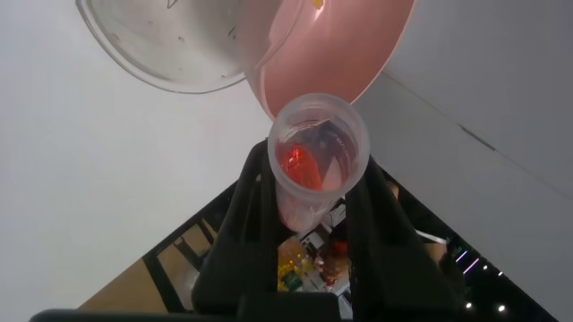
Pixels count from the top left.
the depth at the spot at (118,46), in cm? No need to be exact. About 18 cm
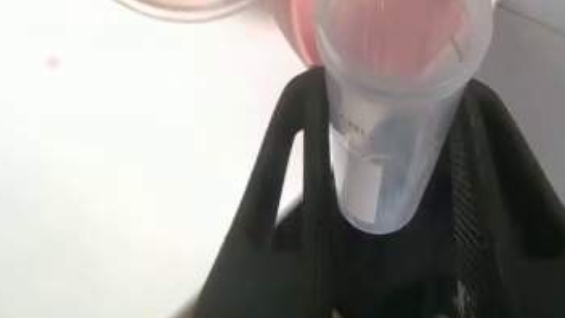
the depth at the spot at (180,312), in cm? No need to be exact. About 42 cm
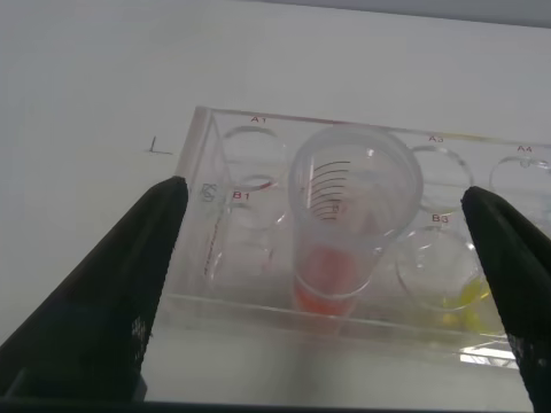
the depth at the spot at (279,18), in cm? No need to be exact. About 30 cm
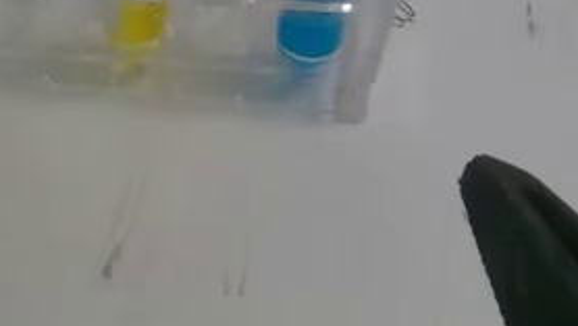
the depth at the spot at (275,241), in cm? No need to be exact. About 28 cm
